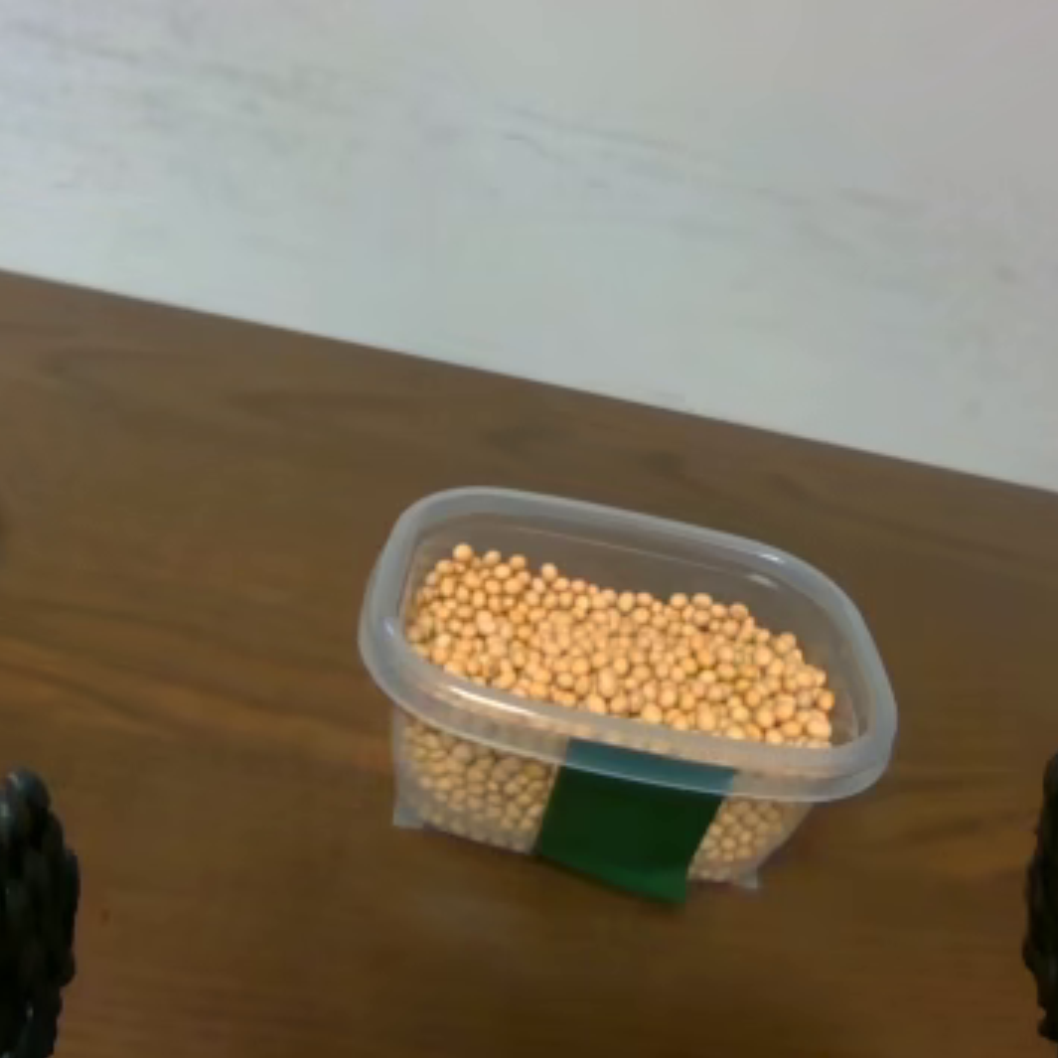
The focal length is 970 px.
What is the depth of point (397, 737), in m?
0.28
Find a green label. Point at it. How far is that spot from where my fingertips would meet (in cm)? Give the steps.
Where the fingertips would meet: pixel (531, 883), depth ≈ 9.5 cm
Green label: pixel (624, 827), depth ≈ 27.7 cm
Forward = object depth − fingertip depth = 27.7 − 9.5 = 18.2 cm
Right of the fingertips ≈ 2.6 cm
Down from the fingertips ≈ 5.1 cm
Distance = √(forward² + right² + down²) = √(18.2² + 2.6² + 5.1²) = 19.1 cm
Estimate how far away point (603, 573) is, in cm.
34.5
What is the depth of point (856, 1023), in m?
0.27
